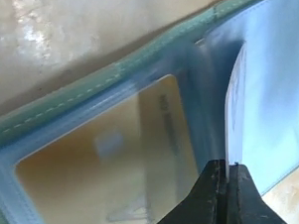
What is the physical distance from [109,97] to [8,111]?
0.094 ft

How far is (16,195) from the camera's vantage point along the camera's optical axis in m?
0.128

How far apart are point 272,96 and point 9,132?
0.111 metres

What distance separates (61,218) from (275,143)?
0.106 m

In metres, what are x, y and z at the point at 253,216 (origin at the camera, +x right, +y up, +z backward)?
(0.023, -0.023, -0.093)

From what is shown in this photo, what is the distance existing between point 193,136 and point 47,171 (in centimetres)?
5.7

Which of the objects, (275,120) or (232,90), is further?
(275,120)

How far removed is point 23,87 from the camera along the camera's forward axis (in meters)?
0.122

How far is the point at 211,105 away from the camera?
0.163m

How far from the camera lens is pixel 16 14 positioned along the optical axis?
114mm

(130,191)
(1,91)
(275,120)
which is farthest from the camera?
(275,120)

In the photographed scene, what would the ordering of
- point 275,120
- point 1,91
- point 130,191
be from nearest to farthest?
1. point 1,91
2. point 130,191
3. point 275,120

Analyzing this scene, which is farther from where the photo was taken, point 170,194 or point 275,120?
point 275,120

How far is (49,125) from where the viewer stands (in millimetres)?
126

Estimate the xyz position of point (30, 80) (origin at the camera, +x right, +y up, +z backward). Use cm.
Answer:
(-3.1, 0.8, -12.3)

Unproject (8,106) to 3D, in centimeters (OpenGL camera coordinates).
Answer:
(-3.6, 0.1, -12.2)

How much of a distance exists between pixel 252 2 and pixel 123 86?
0.061 m

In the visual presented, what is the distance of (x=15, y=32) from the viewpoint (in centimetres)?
11.6

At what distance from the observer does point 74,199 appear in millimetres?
141

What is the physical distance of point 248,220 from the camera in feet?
0.297

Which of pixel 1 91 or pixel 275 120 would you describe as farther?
pixel 275 120

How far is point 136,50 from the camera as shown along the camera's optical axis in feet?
0.454

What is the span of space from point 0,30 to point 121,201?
0.230 feet
